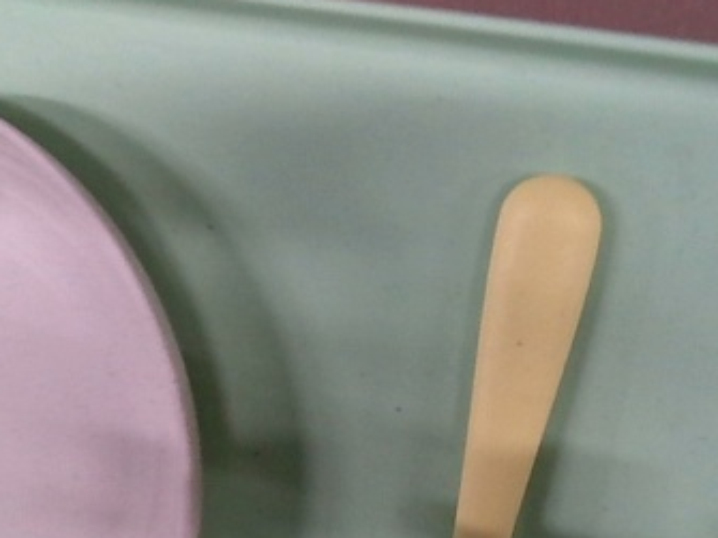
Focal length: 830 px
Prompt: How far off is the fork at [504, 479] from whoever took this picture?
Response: 7.4 inches

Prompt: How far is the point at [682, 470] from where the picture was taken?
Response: 7.1 inches

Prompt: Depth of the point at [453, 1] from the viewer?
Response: 7.5 inches

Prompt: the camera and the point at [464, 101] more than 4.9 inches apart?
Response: yep

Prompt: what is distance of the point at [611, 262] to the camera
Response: 7.1 inches

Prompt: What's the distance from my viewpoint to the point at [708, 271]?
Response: 6.9 inches

